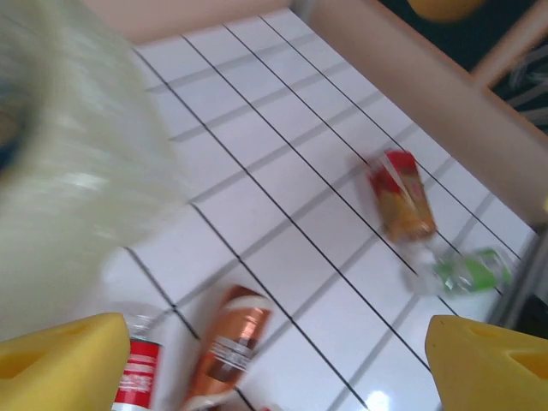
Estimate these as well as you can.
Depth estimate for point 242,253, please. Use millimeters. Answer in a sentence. From the viewpoint of this photo, point 242,253 is 442 mm away.
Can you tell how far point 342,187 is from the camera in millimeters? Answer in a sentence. The z-distance from the camera to point 342,187 is 550 mm.
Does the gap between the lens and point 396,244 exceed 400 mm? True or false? True.
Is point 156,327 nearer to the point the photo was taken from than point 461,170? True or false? True.
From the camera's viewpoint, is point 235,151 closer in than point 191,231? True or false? False.
